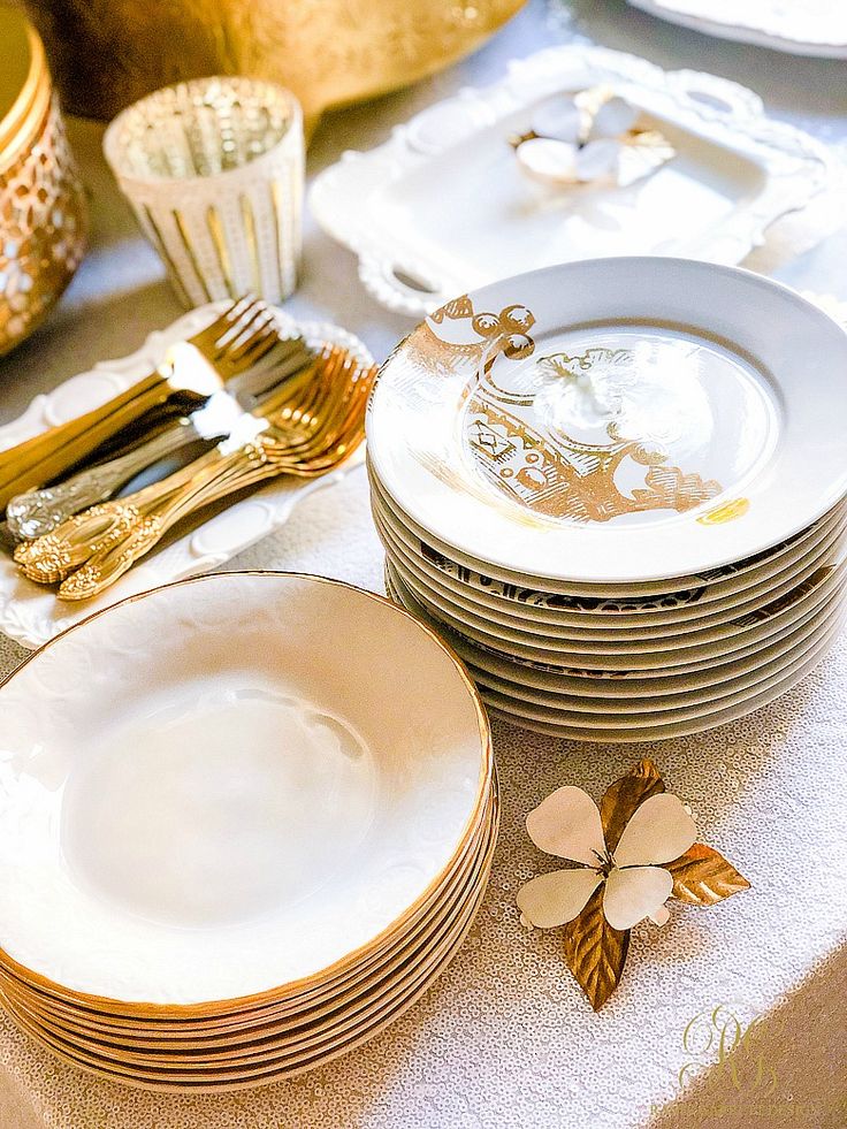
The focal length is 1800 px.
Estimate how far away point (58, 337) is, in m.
0.93
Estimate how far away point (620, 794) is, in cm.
65.8
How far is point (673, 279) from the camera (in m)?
0.71
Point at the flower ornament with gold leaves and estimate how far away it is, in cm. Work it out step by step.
Pixel: (618, 871)
Edges: (565, 956), (676, 798)
Size in the image = √((676 − 565)² + (956 − 798)²) = 193 px
Physical size ≈ 6.9 cm
Depth = focal length × physical size / size in the image = 1800 × 6.9 / 193 = 64.4 cm
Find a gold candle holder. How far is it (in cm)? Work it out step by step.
Pixel: (216, 183)
Edges: (182, 84), (269, 300)
Size in the image = √((269 − 182)² + (300 − 84)²) = 233 px
Physical size ≈ 11.8 cm
Depth = focal length × physical size / size in the image = 1800 × 11.8 / 233 = 91.2 cm
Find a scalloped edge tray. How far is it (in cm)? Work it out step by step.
Pixel: (516, 92)
Edges: (313, 212), (819, 143)
Size in the image = √((819 − 313)² + (212 − 143)²) = 511 px
Physical size ≈ 26.4 cm
Depth = focal length × physical size / size in the image = 1800 × 26.4 / 511 = 93.0 cm
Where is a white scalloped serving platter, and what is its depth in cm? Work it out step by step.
Pixel: (526, 226)
Edges: (319, 216), (821, 147)
Size in the image = √((821 − 319)² + (216 − 147)²) = 507 px
Physical size ≈ 25.9 cm
Depth = focal length × physical size / size in the image = 1800 × 25.9 / 507 = 92.0 cm
